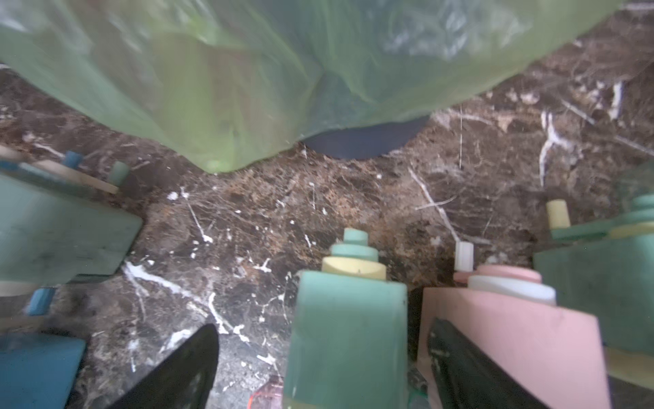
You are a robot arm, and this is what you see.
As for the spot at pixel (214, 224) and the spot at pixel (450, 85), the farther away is the spot at pixel (214, 224).
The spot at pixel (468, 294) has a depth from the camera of 4.2 inches.
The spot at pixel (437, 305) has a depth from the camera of 5.1 inches.
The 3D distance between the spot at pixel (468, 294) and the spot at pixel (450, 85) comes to 3.5 inches.
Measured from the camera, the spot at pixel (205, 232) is 8.0 inches away.
